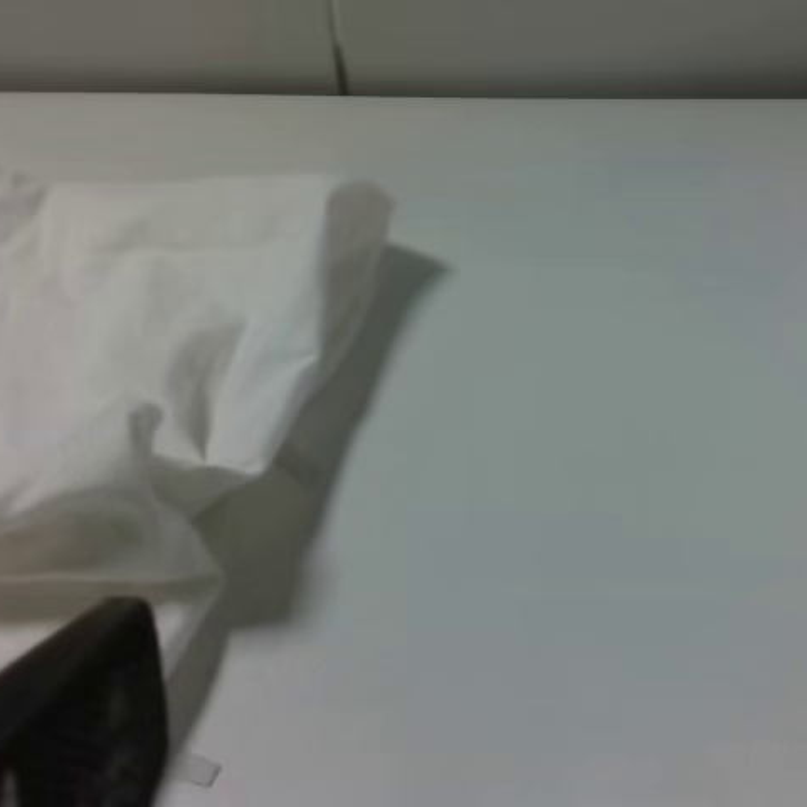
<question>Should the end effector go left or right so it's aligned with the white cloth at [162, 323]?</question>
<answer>left</answer>
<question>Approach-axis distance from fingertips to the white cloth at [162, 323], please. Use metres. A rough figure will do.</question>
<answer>0.34</answer>
